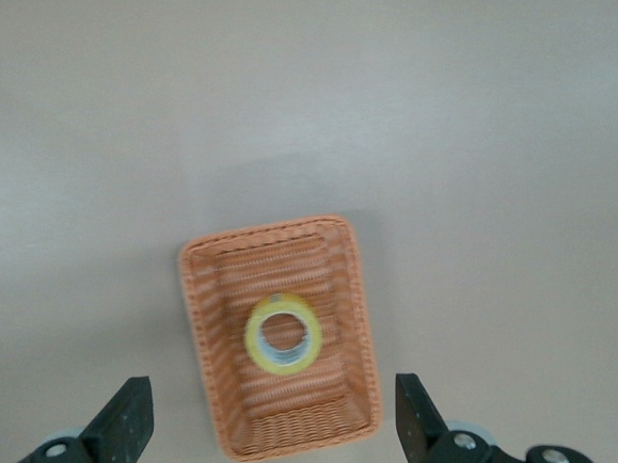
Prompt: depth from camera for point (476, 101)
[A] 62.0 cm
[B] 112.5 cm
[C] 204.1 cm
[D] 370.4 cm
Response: [A]

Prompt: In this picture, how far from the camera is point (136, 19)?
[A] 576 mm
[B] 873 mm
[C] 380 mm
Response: [A]

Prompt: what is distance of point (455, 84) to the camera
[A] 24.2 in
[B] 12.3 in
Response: [A]

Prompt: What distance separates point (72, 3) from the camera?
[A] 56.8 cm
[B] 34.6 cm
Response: [A]

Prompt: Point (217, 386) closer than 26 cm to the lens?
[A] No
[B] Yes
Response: [A]

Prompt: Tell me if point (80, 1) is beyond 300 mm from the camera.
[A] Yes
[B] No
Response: [A]

